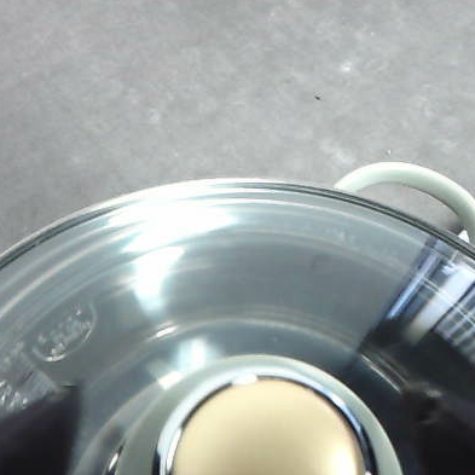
Q1. How should I move, left or right, to get my gripper in line with the lid near (339,301)?
A1. right

Q2. Suppose you drive the end effector forward by 10 cm. Would you still come up short of the lid near (339,301)? (yes/no)
A2. no

